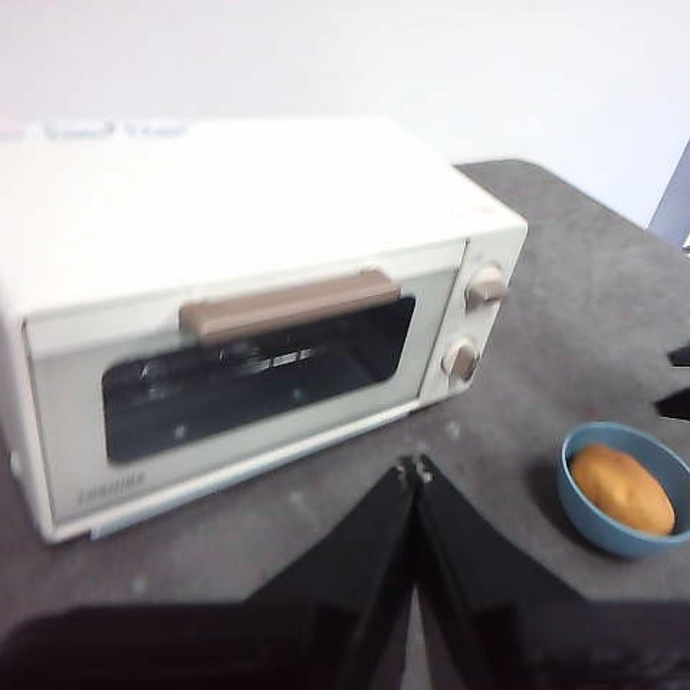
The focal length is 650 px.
Which direction should the beige bar handle at pixel (250, 315) be pushed, toward the camera or away from the camera, so it ends up the same distance from the lens as the potato at pixel (608, 475)?
1) toward the camera
2) away from the camera
2
Would the potato at pixel (608, 475) need a longer hook than the beige bar handle at pixel (250, 315) to pull it in to the camera?
1) no
2) yes
2
If motion from the beige bar handle at pixel (250, 315)'s position to the potato at pixel (608, 475)'s position continued one more equal step, would it end up to the right or left of the potato at pixel (608, 475)?
1) right
2) left
1
For the blue bowl at pixel (611, 535) to come late in a sideways sweep across the picture, which side should the sweep start on, right or left?
1) right
2) left
2
Ranking the objects by how close they appear to the image's bottom edge, closest first, does the beige bar handle at pixel (250, 315) rank above the potato at pixel (608, 475)?
1) yes
2) no
2
